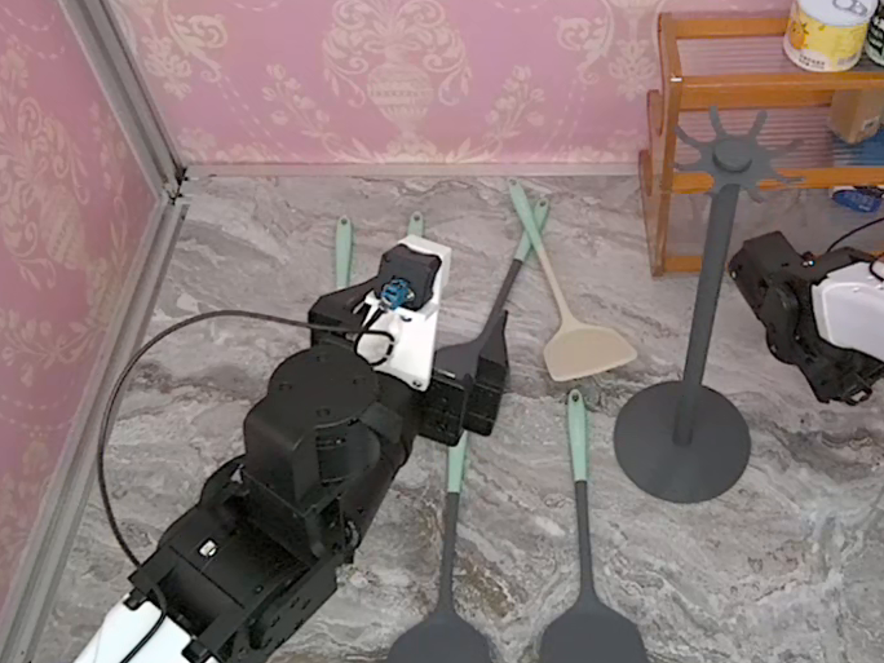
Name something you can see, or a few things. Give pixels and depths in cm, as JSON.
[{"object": "mint grey ladle", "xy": [442, 658], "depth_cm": 85.5}, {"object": "mint grey solid spatula", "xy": [597, 644], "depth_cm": 83.5}, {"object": "yellow pineapple can", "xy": [826, 31], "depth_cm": 87.4}]
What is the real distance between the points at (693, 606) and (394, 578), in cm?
27.9
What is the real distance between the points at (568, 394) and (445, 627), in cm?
26.5
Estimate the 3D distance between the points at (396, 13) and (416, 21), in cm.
2.4
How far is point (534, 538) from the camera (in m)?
0.922
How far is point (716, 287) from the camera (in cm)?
78.7
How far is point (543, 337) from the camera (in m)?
1.064
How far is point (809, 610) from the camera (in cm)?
87.8
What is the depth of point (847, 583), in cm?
89.5
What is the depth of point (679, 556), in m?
0.911
